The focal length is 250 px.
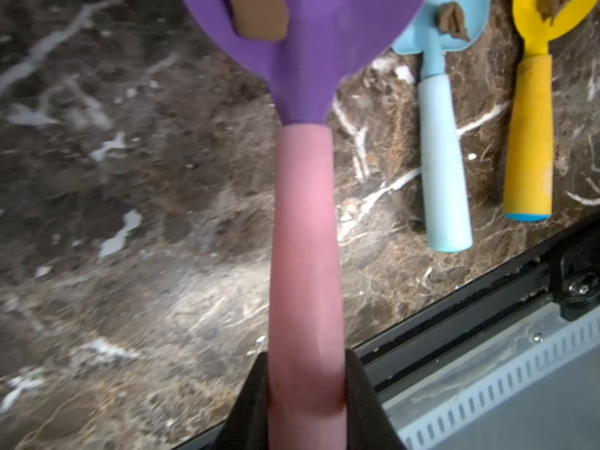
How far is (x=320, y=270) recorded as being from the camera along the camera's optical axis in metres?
0.070

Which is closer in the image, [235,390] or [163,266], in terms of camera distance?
[163,266]

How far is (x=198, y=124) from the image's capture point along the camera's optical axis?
139mm

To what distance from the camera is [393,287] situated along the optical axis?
19.1cm

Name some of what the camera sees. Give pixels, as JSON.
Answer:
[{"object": "purple trowel", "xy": [306, 233]}]

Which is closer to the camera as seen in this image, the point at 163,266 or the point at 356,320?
the point at 163,266

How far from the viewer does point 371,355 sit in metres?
0.201

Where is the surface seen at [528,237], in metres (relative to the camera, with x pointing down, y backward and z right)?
(0.010, -0.212, 0.193)

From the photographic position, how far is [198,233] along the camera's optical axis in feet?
0.495

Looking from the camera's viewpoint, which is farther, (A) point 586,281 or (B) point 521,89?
(A) point 586,281

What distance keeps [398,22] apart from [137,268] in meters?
0.164

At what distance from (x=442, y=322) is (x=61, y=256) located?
0.866 feet

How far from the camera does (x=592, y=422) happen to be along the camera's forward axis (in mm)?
284

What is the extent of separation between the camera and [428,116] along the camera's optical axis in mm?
156

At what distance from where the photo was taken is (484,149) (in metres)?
0.186

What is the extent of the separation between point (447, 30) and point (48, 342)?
282 mm

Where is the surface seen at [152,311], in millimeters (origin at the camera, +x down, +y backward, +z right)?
(48, -154, -89)

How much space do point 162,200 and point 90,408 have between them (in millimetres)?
129
